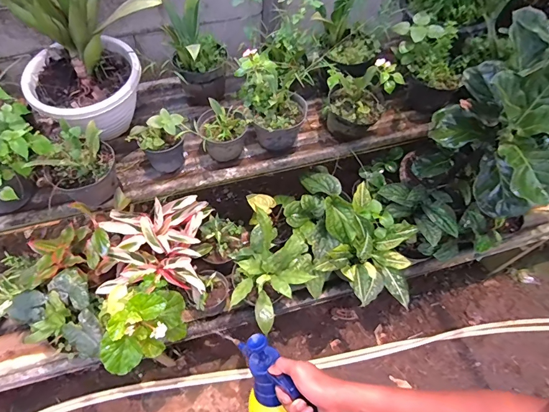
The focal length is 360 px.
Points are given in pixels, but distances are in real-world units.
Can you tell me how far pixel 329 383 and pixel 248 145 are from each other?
80.9cm

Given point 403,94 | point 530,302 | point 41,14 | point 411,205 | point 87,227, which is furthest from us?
point 530,302

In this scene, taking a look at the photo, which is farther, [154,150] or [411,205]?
[411,205]

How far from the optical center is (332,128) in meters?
1.179

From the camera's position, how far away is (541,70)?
85.5 centimetres

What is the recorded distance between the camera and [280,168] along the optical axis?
3.759ft

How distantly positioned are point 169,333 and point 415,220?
806 mm

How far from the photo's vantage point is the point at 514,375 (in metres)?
1.527

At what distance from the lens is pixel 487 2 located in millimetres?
1218

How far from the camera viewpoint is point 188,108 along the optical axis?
4.002 ft

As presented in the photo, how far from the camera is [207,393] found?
1.427 meters

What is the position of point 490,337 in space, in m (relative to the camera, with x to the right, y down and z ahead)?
(0.920, 0.564, 1.602)

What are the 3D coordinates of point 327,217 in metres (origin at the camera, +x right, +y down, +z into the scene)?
(0.164, 0.036, 1.124)

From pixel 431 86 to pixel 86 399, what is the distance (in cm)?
174.4

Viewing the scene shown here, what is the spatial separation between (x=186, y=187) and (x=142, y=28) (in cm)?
87.0

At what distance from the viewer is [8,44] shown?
4.634ft

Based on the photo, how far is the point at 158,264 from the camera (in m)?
1.081

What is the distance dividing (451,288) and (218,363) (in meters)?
1.095

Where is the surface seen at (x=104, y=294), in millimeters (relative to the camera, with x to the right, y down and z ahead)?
(-483, 250, 983)

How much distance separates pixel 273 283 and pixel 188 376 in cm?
71.0

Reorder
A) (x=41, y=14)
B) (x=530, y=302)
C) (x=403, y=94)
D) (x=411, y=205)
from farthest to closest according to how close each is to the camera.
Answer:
(x=530, y=302), (x=403, y=94), (x=411, y=205), (x=41, y=14)

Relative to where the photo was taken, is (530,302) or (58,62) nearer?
(58,62)

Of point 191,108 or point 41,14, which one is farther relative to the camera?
point 191,108
